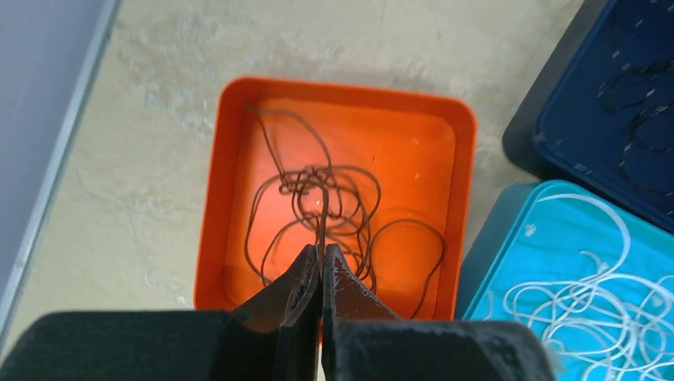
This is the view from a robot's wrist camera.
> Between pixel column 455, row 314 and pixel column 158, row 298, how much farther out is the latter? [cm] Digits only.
5.3
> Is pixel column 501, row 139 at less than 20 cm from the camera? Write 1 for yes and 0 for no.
0
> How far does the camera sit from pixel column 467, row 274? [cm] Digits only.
26.6
